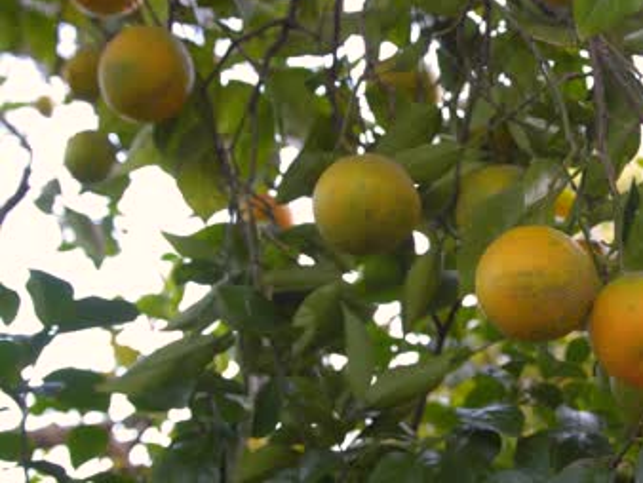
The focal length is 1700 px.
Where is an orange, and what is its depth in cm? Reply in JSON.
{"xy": [535, 284], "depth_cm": 100.9}
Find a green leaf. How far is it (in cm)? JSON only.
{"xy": [168, 371], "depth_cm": 116.3}
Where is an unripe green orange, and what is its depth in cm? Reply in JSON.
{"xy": [366, 204], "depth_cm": 114.7}
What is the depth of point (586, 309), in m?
1.034
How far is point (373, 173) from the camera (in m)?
1.153
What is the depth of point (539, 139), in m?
1.314
